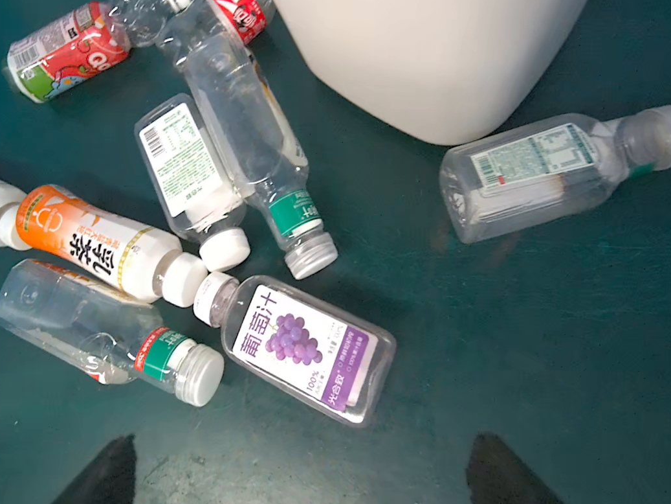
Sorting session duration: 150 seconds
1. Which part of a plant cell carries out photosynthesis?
The chloroplast
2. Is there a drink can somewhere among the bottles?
Yes, there is a red and green can at the upper left.
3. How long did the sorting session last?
The sorting session lasted 150 seconds.
4. Which is farther away in this picture, the counter at (545,357) or the spot at (6,503)?
The spot at (6,503).
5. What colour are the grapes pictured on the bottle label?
Purple
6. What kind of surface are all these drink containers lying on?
They are lying on a flat, dark green surface.
